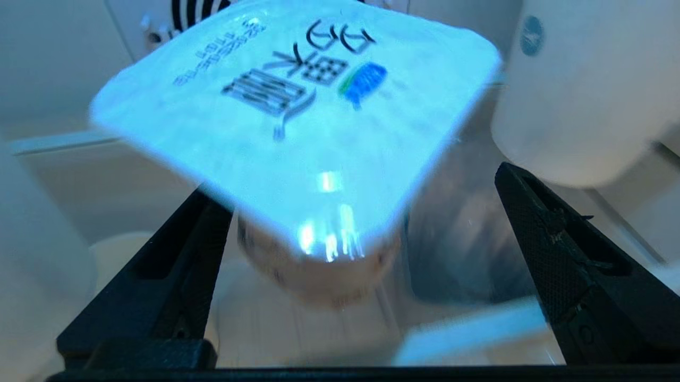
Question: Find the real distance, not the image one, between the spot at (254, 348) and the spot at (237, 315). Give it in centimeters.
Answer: 2.7

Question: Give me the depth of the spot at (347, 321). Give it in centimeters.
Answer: 24.3

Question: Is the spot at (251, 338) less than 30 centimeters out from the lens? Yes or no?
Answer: yes

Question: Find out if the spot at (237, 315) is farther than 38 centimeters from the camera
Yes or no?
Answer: no

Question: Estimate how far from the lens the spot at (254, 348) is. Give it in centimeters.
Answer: 23.3

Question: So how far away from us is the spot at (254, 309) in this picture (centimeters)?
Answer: 25.0

